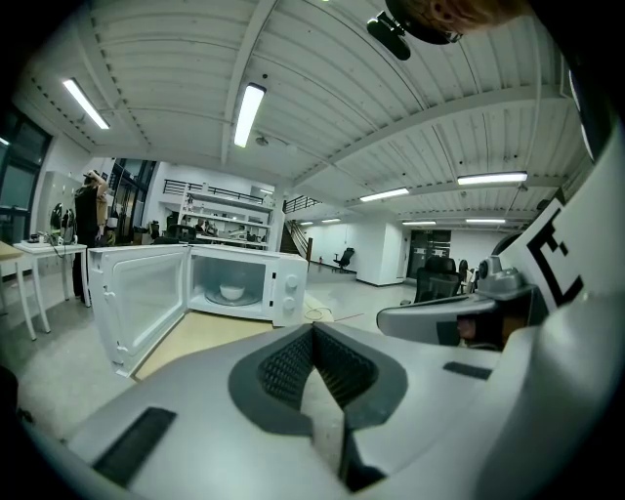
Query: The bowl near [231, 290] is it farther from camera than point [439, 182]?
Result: nope
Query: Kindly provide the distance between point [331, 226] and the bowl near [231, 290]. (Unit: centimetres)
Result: Approximately 539.3 cm.
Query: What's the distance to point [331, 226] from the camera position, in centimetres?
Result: It's 569.9 cm away.
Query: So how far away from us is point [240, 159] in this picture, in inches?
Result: Approximately 114.3 in.
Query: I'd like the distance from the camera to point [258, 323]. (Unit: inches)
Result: It's about 19.6 in away.
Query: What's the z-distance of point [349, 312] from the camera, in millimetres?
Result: 2662 mm or so.
